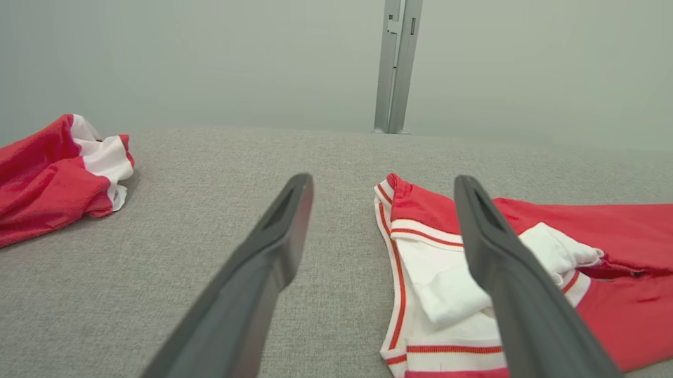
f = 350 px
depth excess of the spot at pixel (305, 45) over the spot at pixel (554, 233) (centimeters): 49.9
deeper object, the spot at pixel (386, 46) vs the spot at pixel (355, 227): spot at pixel (386, 46)
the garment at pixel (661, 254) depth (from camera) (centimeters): 26.5
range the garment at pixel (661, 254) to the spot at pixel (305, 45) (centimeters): 69.2
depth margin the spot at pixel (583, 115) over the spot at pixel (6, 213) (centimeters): 53.1
